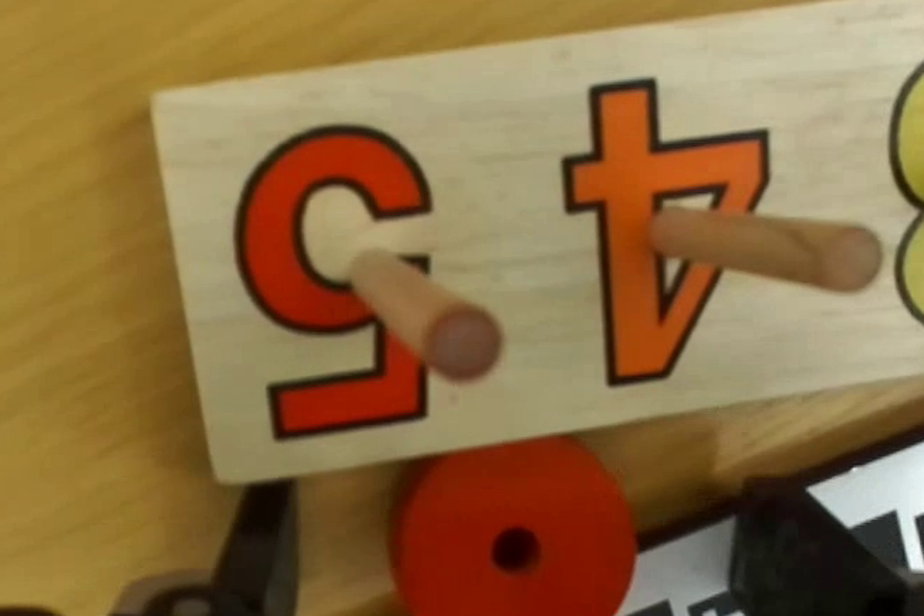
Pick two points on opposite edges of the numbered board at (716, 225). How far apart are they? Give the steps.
True size ≈ 5.3 cm
Opposite edges: (687, 22), (743, 404)
Apparent size = √((743 − 687)² + (404 − 22)²) = 386 px
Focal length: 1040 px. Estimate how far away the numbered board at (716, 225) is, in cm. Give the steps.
Depth = focal length × true size ÷ apparent size = 1040 × 5.3 ÷ 386 = 14.3 cm
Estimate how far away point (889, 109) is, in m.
0.14
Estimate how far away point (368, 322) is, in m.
0.14
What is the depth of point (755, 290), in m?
0.14
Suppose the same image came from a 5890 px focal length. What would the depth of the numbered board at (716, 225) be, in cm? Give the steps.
Depth = focal length × true size ÷ apparent size = 5890 × 5.3 ÷ 386 = 80.9 cm
